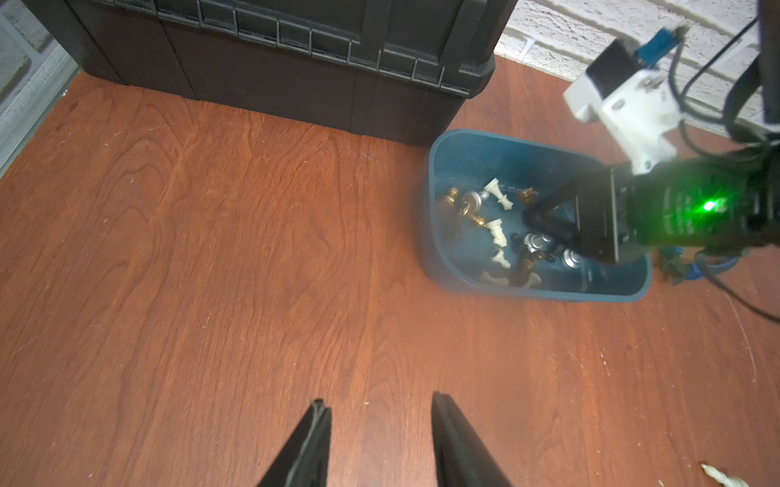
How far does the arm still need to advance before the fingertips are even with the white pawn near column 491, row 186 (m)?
0.274 m.
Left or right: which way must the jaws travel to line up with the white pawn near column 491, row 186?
Right.
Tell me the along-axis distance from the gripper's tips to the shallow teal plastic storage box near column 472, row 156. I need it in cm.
26.9 cm.
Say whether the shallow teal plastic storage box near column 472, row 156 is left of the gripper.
No.
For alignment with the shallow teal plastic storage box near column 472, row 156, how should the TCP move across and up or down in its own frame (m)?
Right by 0.103 m, then up by 0.032 m.
